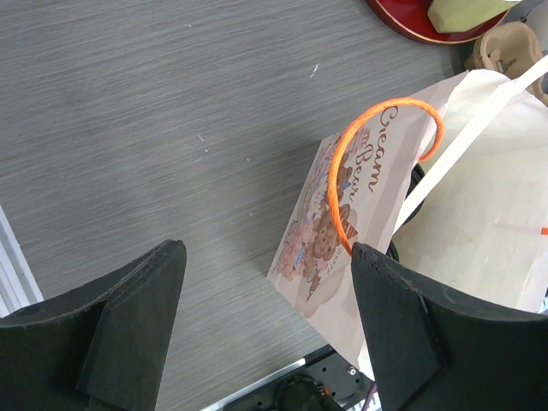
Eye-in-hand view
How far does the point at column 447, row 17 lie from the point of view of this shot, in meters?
0.472 meters
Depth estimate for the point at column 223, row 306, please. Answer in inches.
17.6 inches
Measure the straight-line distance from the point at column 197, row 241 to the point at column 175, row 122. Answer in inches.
6.1 inches
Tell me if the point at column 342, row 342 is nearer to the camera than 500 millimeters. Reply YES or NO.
YES
